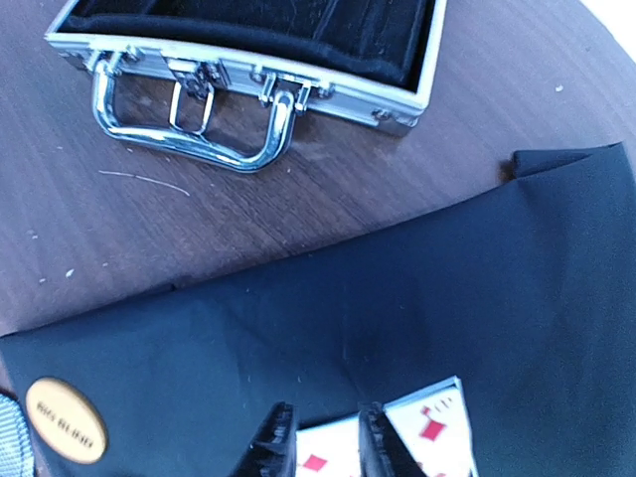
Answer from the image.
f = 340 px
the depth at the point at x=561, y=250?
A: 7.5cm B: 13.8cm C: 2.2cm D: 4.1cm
B
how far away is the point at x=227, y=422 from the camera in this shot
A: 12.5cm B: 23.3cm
A
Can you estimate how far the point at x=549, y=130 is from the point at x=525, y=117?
1.8cm.
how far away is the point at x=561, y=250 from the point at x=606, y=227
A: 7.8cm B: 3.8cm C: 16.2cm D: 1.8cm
B
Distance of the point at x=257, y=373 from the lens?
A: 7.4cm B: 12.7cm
B
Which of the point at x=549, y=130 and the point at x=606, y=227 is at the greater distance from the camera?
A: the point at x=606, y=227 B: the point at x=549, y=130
B
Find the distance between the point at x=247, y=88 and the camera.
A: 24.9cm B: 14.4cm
B
